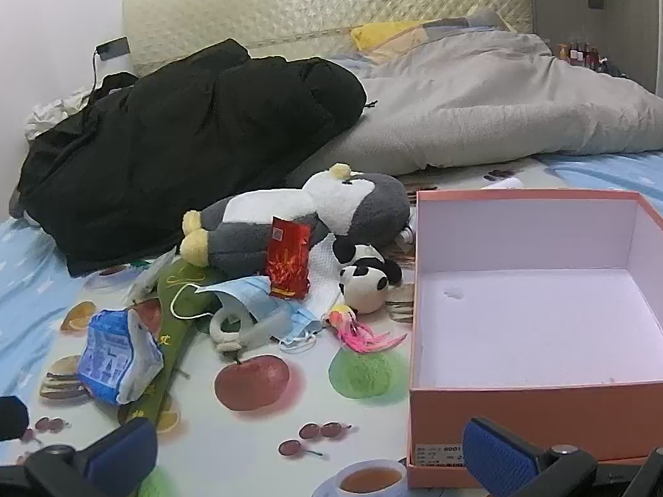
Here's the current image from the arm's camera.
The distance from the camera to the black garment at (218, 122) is 779 mm.
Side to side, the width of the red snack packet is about 53 mm.
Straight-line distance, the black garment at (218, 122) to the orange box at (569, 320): 638 mm.
